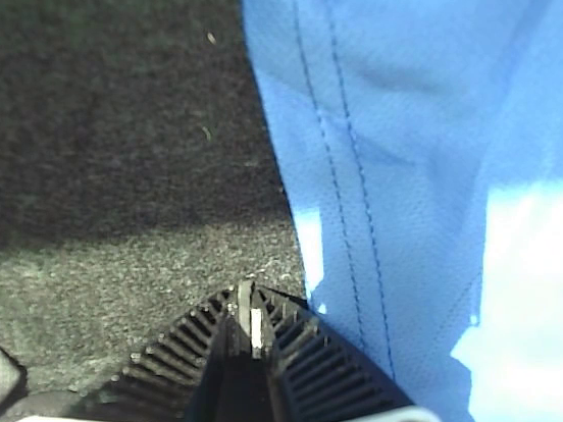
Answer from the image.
Say the depth of the surface at column 203, row 141. Roughly is fine. Don't use digits.
Answer: ten centimetres
closer one? the surface at column 354, row 393 / the surface at column 423, row 232
Answer: the surface at column 354, row 393
Quick one: depth of the surface at column 212, row 148? Roughly is fine. Don't use digits.
Answer: ten centimetres
need distance the surface at column 354, row 393 to the surface at column 212, row 148
Roughly is fine. Don't use digits.
Answer: six centimetres
Can you tell how far the surface at column 136, row 275 is from the camera? Roughly is fine. Don't use digits.
Answer: eleven centimetres
distance camera the surface at column 164, row 358
Roughly is fine. Don't use digits.
Answer: nine centimetres
what depth is the surface at column 19, row 259 at
Roughly is fine. Don't use digits.
Answer: eleven centimetres
Tell me the distance between the surface at column 423, row 232 and the surface at column 136, row 275. Roughly is fine. Don't use digits.
Answer: seven centimetres
